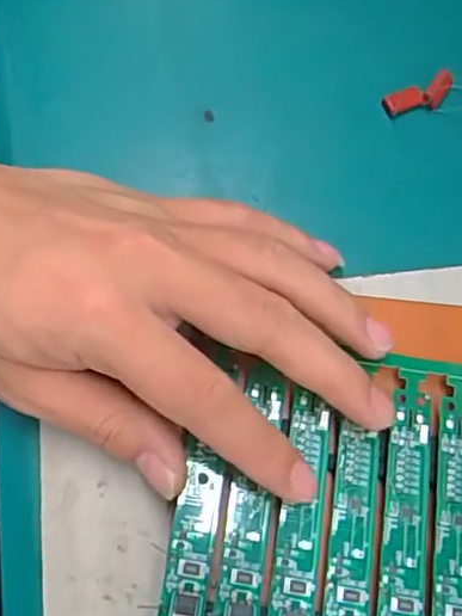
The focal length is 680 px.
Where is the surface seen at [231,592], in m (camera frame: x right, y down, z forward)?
(0.000, 0.089, 0.213)

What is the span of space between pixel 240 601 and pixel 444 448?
85mm

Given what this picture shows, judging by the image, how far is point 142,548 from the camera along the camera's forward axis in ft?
0.747

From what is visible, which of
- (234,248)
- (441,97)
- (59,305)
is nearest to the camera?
(59,305)

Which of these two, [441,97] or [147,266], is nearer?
[147,266]

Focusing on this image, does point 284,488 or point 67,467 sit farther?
point 67,467

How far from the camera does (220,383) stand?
0.200m

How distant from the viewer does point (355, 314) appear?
227mm

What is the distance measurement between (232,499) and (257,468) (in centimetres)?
2.3

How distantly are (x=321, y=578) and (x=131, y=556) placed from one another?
0.207 ft

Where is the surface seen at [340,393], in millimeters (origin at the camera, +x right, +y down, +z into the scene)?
(35, 27, 216)

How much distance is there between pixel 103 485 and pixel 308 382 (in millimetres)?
80

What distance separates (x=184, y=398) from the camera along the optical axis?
0.646 feet

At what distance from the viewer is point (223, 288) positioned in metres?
0.212

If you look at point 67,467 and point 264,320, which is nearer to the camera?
point 264,320

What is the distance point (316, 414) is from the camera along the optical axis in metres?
0.233

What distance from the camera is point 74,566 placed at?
0.739 feet

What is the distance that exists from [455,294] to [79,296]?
14.5cm

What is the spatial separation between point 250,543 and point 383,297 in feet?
0.342

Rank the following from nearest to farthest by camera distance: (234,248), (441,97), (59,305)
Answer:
(59,305)
(234,248)
(441,97)

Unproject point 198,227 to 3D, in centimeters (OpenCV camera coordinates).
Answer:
(-1.1, -2.7, 22.8)

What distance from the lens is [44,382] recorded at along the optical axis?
0.706 ft

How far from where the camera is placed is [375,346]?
0.231 metres
